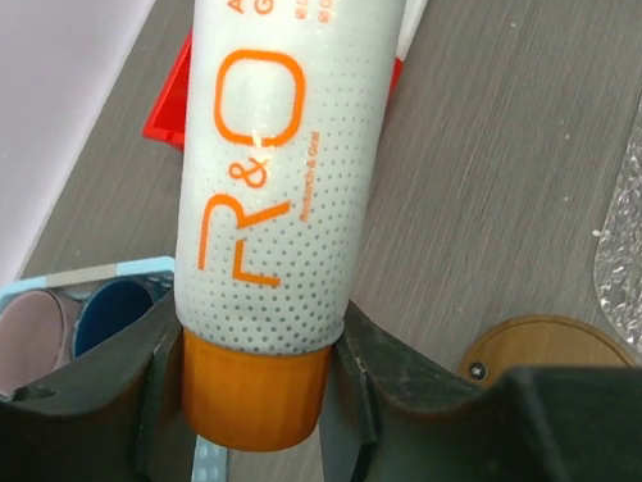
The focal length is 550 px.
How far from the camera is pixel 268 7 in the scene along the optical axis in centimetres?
7.9

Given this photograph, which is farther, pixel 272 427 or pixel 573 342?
pixel 573 342

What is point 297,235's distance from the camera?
90mm

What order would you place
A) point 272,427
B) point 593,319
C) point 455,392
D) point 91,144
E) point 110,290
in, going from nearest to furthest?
point 455,392 → point 272,427 → point 593,319 → point 110,290 → point 91,144

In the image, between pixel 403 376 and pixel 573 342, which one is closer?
pixel 403 376

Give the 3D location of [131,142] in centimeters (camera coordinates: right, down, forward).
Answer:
(-20.3, -10.5, 57.2)

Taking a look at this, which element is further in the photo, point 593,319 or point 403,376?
point 593,319

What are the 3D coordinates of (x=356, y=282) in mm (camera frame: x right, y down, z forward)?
(25, 31, 420)

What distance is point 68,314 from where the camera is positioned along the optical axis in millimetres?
418

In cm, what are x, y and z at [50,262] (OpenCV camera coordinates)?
(-29.2, 2.3, 57.1)

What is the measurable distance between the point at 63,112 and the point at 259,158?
60.1 cm

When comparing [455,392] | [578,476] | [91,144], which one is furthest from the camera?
[91,144]

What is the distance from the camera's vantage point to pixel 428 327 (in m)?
0.389

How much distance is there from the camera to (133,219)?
53.7cm

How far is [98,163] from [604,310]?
494mm

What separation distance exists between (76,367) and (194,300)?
2.2 cm

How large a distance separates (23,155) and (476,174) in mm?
469

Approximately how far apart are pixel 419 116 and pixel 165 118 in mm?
210

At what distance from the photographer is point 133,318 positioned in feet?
1.424

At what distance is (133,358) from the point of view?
86 mm

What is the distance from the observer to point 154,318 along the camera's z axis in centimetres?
10.8

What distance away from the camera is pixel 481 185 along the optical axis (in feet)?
1.322
